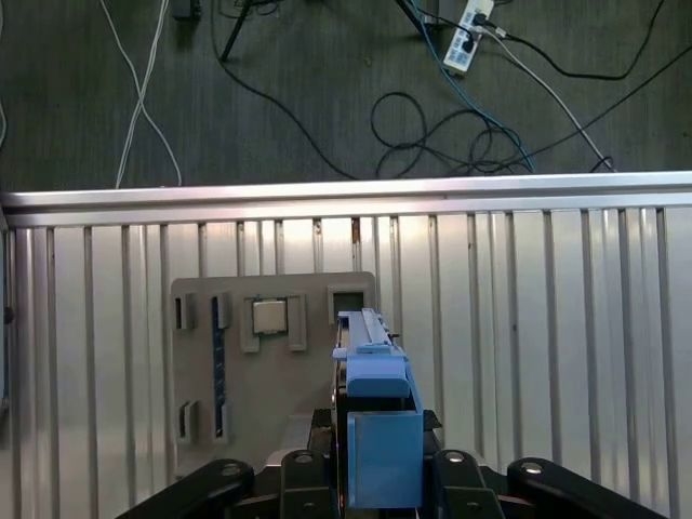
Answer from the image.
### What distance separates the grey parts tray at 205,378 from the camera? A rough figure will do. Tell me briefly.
I'd say 432 mm.

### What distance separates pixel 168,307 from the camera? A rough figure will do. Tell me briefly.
I'd say 444 mm.

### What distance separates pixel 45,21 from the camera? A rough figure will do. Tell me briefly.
I'd say 1303 mm.

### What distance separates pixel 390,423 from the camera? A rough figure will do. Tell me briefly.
I'd say 120 mm.

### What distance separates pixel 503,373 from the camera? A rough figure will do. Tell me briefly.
I'd say 442 mm.

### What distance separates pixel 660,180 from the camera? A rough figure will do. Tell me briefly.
I'd say 444 mm.

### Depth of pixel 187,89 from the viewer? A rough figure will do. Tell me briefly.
Its depth is about 1296 mm.

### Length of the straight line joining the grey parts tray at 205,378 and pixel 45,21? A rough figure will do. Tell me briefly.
I get 1450 mm.

